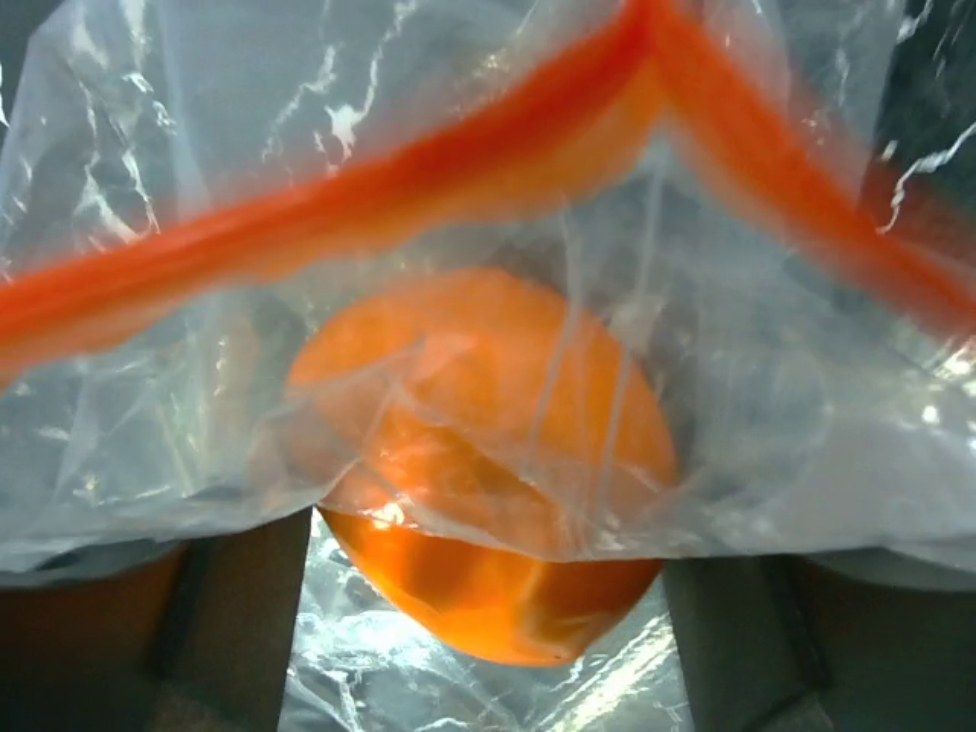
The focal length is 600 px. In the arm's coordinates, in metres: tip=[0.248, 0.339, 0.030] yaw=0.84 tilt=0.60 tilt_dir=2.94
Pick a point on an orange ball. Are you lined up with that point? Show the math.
Orange ball: at (479, 427)
Where the gripper would land, going straight down: (487, 450)
Offset right in the image ~ 0.014 m
Offset up in the image ~ 0.028 m
Image right, in the arm's axes = (cos(yaw), sin(yaw)) = (cos(0.84), sin(0.84)) = (0.667, 0.745)
Image up, in the arm's axes = (-sin(yaw), cos(yaw)) = (-0.745, 0.667)
Move = offset right * image right + offset up * image up = 0.014 * (0.667, 0.745) + 0.028 * (-0.745, 0.667) = (-0.012, 0.029) m
New position = tip + move = (0.248, 0.339) + (-0.012, 0.029) = (0.236, 0.368) m
Distance to move = sqrt((-0.012)**2 + 0.029**2) = 0.031 m
Lined up (within 0.02 m)? 0.031 >= 0.02, so no
